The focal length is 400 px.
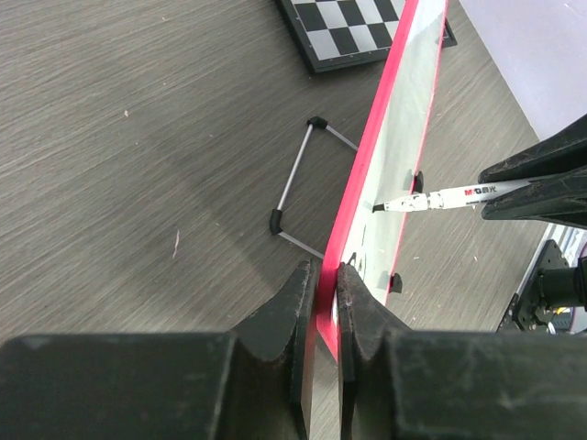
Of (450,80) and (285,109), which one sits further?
(450,80)

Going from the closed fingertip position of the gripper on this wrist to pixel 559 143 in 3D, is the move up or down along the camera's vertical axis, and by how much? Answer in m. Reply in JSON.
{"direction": "up", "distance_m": 0.053}

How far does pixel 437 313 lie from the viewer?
1.626 feet

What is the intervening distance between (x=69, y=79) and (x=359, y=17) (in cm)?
35.6

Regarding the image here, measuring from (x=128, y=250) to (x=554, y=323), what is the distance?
2.136 ft

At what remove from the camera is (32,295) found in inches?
11.83

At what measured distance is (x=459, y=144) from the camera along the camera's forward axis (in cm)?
60.2

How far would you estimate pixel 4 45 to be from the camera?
1.077 feet

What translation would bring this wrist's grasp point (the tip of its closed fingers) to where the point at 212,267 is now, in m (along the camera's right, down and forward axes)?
(-0.085, 0.024, 0.219)

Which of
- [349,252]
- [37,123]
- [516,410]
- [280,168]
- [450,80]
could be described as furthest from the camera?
[450,80]

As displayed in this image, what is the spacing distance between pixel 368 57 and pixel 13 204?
41.3cm

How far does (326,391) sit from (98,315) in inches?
8.70

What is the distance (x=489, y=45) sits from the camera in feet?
2.377

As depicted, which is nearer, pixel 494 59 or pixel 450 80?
pixel 450 80

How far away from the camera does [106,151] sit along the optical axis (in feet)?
1.139

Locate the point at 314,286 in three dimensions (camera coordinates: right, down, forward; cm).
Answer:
(0.7, 2.2, 12.9)

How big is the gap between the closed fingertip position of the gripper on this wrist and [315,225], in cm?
28.4

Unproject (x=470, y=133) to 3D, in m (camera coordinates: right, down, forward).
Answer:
(0.288, -0.142, 0.622)

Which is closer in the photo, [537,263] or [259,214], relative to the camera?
[259,214]

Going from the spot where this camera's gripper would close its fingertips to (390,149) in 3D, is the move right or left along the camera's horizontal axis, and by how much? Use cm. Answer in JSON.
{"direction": "right", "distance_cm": 3.6}

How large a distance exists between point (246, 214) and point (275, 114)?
12.2 cm

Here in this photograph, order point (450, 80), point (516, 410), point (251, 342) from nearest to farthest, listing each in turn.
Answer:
point (516, 410)
point (251, 342)
point (450, 80)

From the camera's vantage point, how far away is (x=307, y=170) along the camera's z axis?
44.5cm

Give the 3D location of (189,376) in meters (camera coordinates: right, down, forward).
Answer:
(-0.009, 0.013, 0.034)

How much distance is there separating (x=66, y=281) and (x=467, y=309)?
46.9 centimetres

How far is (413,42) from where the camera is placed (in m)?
0.201

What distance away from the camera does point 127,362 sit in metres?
0.034
